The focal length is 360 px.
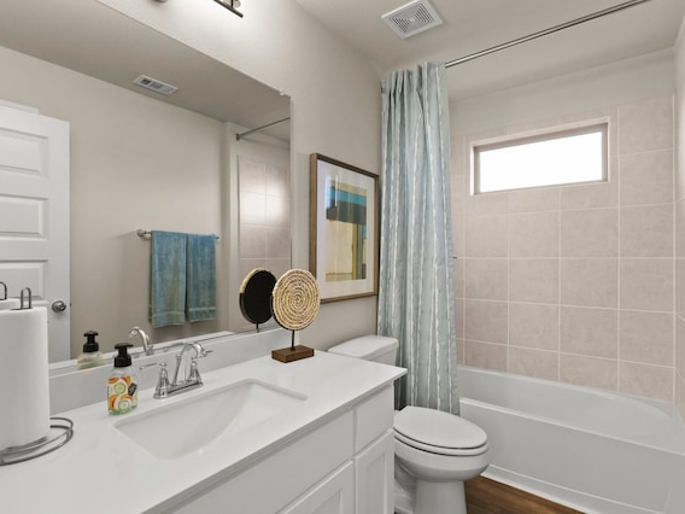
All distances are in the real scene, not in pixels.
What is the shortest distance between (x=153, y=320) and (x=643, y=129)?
9.16ft

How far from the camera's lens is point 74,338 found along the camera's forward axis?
1.00 metres

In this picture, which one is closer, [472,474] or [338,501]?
[338,501]

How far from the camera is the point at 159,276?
3.92ft

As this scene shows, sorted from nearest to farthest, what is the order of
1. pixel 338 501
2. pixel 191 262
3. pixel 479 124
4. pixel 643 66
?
pixel 338 501 → pixel 191 262 → pixel 643 66 → pixel 479 124

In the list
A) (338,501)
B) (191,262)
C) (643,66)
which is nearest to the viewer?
(338,501)

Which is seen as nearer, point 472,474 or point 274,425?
point 274,425

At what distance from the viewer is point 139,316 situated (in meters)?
1.14

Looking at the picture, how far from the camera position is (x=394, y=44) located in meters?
2.07

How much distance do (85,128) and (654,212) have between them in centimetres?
282

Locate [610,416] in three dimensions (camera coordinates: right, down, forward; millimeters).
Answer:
(1598, 953, 2206)

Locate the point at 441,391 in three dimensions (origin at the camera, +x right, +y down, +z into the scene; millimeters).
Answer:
(550, 745, 2025)

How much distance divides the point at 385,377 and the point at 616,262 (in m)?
1.87

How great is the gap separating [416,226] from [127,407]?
1.66 m

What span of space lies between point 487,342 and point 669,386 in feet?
3.27

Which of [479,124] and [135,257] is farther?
[479,124]

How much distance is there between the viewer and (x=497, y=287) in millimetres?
2666

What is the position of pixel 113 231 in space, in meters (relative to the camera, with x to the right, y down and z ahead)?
(-0.69, -0.08, 1.07)

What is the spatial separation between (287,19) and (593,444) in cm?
250

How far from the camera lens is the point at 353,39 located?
2.03 metres

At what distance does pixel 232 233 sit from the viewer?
1.43 m

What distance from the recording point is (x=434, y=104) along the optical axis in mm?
2088

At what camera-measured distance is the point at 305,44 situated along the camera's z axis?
180cm
